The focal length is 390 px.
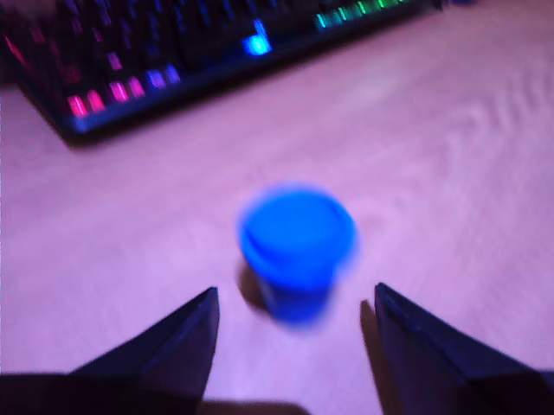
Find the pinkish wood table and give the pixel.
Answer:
(451, 155)

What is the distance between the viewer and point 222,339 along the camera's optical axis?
13.6 cm

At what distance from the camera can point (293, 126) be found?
0.241 m

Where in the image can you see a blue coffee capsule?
(297, 246)

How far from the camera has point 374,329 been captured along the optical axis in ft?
0.449

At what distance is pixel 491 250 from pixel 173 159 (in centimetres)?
16.3

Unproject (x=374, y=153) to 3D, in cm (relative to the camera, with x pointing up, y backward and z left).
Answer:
(3.2, -21.6, -5.2)

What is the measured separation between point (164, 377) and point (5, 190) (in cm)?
17.0

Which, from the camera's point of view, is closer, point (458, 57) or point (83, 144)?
point (83, 144)

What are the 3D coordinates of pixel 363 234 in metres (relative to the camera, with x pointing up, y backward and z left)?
(-0.010, -0.171, -0.037)

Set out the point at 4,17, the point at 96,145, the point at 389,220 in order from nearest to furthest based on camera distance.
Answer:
the point at 389,220, the point at 96,145, the point at 4,17

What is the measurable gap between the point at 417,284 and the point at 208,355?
0.083 m

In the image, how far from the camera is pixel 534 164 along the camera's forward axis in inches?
8.02

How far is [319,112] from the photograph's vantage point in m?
0.252

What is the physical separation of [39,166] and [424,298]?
8.18 inches

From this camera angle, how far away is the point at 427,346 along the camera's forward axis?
0.286 ft

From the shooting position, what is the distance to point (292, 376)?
125mm

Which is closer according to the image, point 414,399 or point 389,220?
point 414,399

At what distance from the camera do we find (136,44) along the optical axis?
9.49 inches
